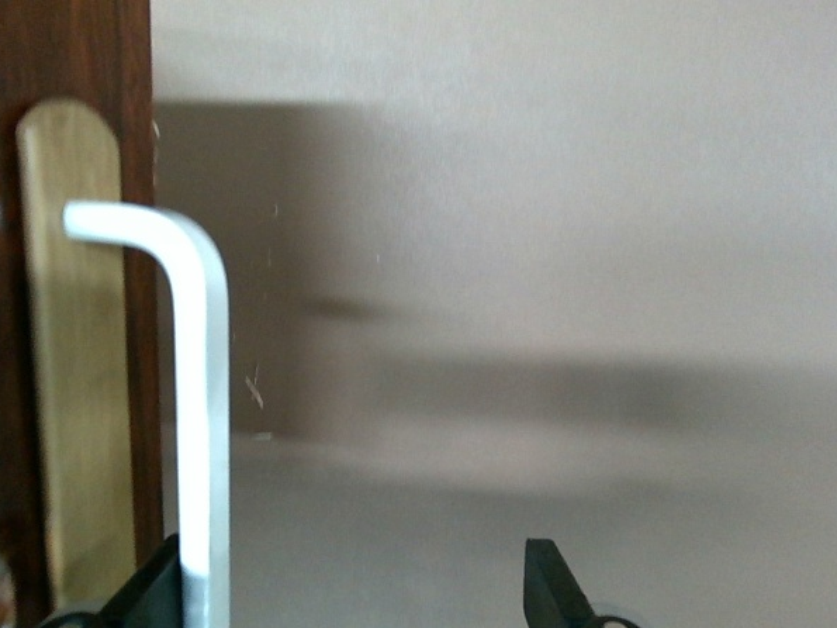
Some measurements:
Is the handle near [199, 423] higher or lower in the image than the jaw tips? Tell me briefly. In the image, the handle near [199, 423] appears higher than the jaw tips.
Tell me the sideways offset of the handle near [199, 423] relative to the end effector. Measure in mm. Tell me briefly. Should be 34 mm left.
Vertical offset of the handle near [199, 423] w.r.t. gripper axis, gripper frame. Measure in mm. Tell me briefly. 49 mm up in the tool frame.
